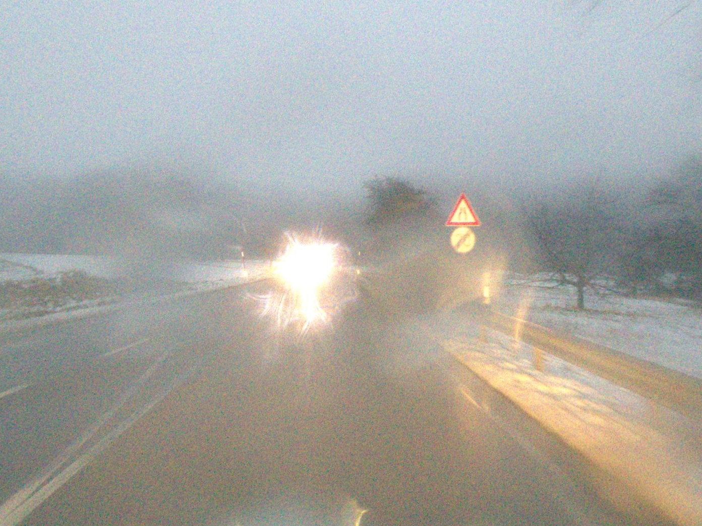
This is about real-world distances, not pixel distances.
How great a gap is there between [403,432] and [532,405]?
1.75 m

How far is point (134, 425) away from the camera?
23.7ft

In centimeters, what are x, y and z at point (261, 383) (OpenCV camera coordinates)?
(-107, 137, 972)

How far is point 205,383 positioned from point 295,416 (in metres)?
2.32

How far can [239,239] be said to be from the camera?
6530 centimetres

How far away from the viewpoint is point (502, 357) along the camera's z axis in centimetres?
1137

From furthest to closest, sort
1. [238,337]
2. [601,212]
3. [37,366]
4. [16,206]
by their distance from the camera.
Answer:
[601,212], [16,206], [238,337], [37,366]

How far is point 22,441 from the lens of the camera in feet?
22.2

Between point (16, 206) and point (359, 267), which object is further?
point (359, 267)

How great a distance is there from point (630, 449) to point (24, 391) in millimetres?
6542

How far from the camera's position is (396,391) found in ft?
30.0

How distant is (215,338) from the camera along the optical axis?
1512cm

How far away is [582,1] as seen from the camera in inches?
226

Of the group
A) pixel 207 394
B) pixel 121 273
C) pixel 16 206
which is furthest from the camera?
pixel 121 273

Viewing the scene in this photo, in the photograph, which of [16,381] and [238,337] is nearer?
[16,381]

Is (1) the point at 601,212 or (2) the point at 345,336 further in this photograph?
(1) the point at 601,212

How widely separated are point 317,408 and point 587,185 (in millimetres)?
40345

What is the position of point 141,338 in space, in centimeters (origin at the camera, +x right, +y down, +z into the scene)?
(-385, 132, 1498)

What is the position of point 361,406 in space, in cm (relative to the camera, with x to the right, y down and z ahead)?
(10, 138, 823)

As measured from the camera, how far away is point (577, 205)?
148 feet

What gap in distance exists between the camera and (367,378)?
1017 centimetres

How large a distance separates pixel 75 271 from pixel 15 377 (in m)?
27.3

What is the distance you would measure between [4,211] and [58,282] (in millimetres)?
15981
